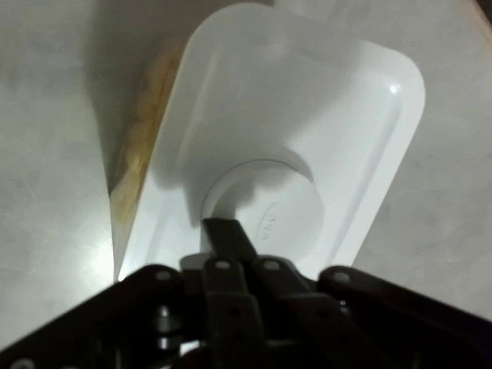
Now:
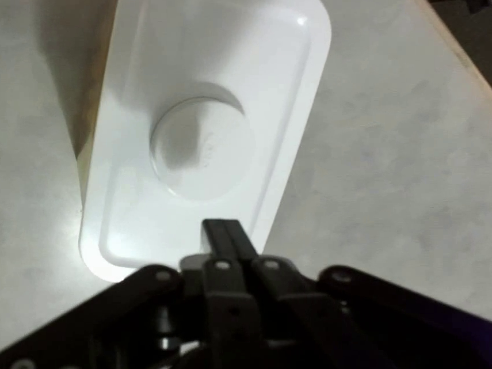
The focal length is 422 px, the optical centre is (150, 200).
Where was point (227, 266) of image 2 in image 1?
on the gripper
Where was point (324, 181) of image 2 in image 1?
[379, 243]
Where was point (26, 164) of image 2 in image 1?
[65, 192]
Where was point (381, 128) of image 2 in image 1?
[447, 193]
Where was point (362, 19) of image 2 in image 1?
[441, 76]
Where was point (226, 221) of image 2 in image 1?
on the gripper
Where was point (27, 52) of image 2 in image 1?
[82, 76]
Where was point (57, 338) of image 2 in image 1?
on the gripper
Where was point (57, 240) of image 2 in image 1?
[86, 274]
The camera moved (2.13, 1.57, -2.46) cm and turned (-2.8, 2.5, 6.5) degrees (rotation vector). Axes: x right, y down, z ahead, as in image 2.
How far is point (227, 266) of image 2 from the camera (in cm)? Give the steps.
Match in image 1: it moves with the camera, so can't triangulate
Depth by eye ≈ 12.7 cm
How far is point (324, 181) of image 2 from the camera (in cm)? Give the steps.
Match in image 1: (379, 243)
Lens distortion: small
Corrected for the turn = (379, 243) rotated by (2.8, -2.5, -6.5) degrees = (357, 197)
Parallax in x = 357 - 324 = 33 px
Pixels from centre = 357 - 150 = 207 px
Depth = (focal length * move right - pixels from centre * move ahead) / parallax = (422 * 2.13 - 207 * (-2.46)) / 33 = (898.86 - (-509.22)) / 33 = 1408.08 / 33 = 42.7 cm
